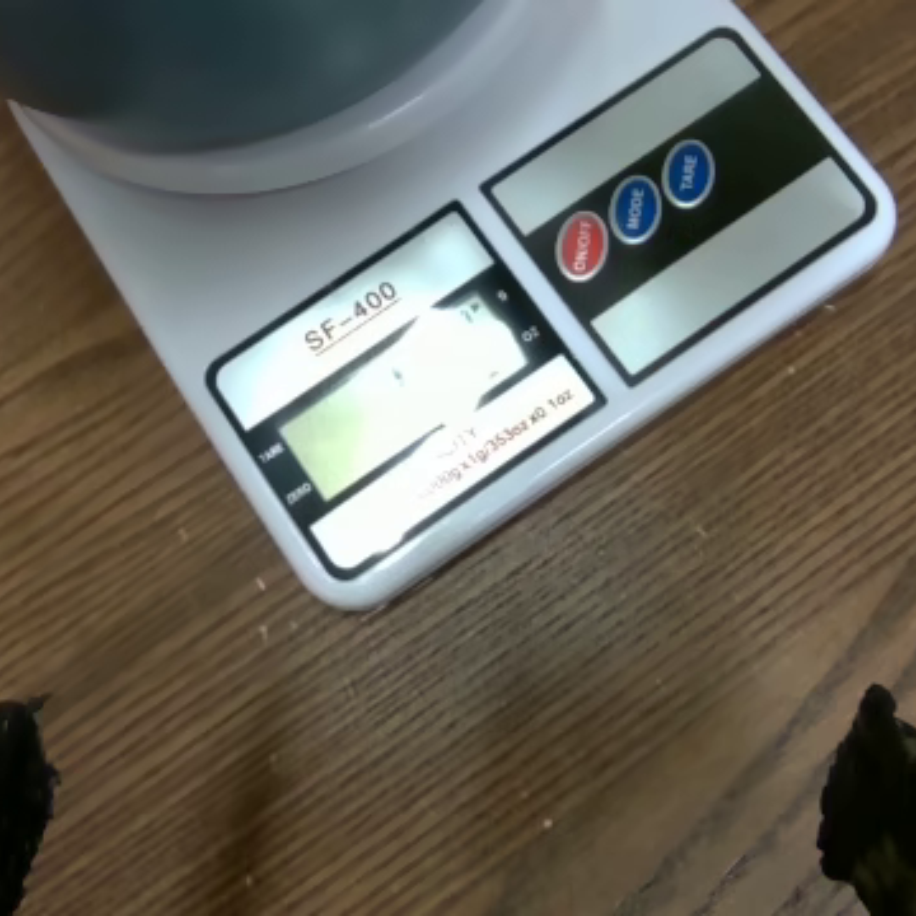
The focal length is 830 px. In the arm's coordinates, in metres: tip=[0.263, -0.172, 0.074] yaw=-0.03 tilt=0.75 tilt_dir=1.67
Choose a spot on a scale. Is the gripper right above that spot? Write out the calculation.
Scale: pixel (413, 382)
Going straight down, the gripper lands at: (497, 729)
Error right in the picture: about -0.016 m
Error up in the picture: about 0.071 m
Picture right, in the arm's axes = (cos(yaw), sin(yaw)) = (cos(-0.03), sin(-0.03)) = (1.000, -0.030)
Picture up, in the arm's axes = (-sin(yaw), cos(yaw)) = (0.030, 1.000)
Move = error right * picture right + error up * picture up = -0.016 * (1.000, -0.030) + 0.071 * (0.030, 1.000) = (-0.014, 0.071) m
Goal = tip + move = (0.263, -0.172) + (-0.014, 0.071) = (0.249, -0.101) m
Distance to move = sqrt((-0.014)^2 + 0.071^2) = 0.072 m
Lined up (within 0.02 m)? 0.072 >= 0.02, so no
